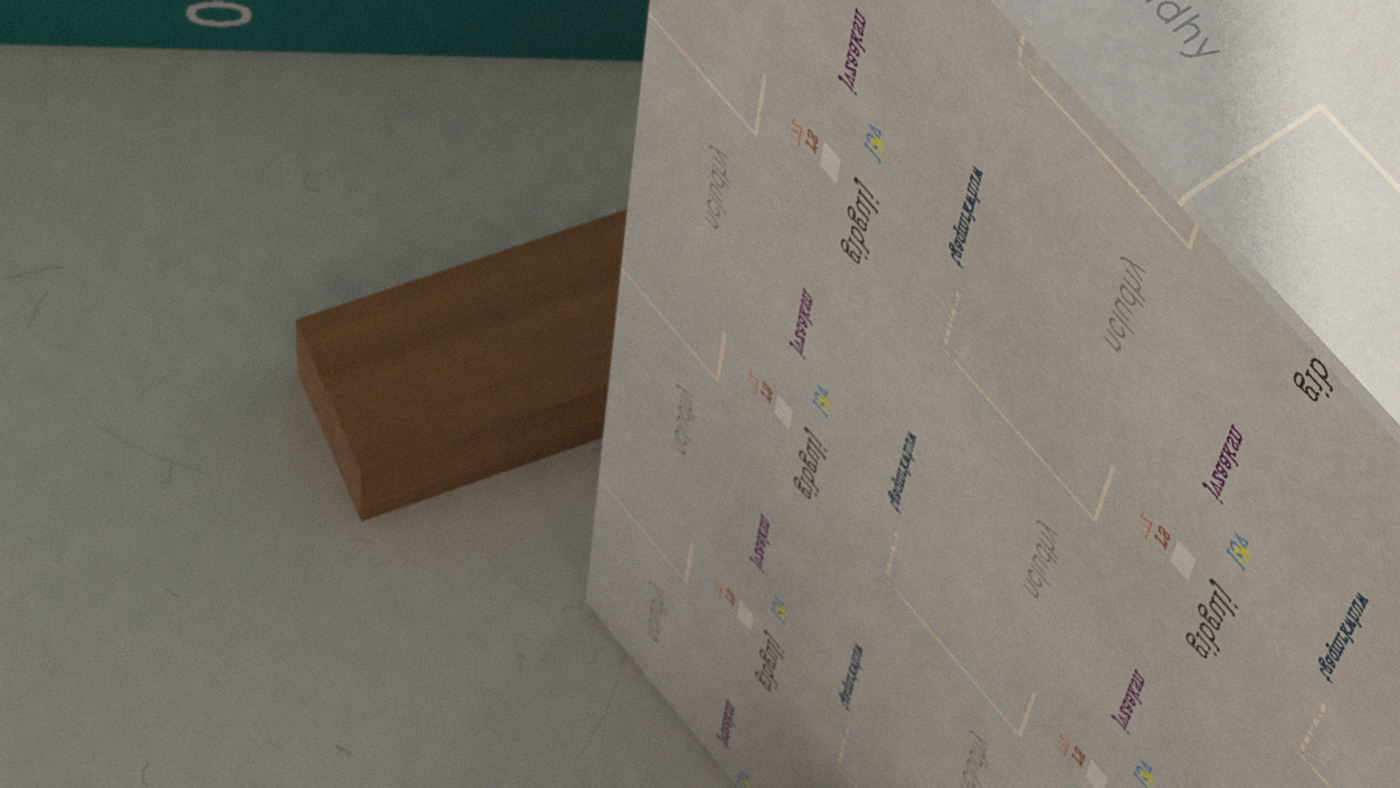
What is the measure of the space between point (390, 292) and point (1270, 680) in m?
0.193

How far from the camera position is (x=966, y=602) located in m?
0.439

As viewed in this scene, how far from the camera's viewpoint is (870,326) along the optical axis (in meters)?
0.420

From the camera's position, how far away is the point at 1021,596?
42.5 centimetres

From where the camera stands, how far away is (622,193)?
0.578m

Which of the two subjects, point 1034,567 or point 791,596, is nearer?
point 1034,567

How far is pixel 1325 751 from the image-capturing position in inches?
15.19

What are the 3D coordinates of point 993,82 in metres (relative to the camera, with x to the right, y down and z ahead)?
(0.026, -0.027, 0.368)

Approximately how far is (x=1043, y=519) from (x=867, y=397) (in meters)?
0.029

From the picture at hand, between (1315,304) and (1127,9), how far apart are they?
0.104ft

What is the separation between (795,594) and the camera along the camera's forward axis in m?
0.480

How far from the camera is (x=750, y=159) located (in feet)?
1.385

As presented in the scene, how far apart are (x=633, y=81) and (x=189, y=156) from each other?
6.3cm

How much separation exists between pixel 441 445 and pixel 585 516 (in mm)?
24

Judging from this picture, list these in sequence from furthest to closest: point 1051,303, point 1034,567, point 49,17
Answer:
point 49,17 > point 1034,567 > point 1051,303

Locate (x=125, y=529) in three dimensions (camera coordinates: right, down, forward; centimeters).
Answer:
(-7.5, 1.8, 54.9)

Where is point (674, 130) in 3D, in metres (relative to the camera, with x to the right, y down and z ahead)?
(-0.003, -0.027, 0.435)

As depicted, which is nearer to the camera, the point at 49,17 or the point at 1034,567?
the point at 1034,567

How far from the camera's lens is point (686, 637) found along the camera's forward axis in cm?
52.2

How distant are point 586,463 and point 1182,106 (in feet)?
0.700

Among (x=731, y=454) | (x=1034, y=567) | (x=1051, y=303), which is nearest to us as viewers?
(x=1051, y=303)

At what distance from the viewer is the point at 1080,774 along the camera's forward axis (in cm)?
43.8
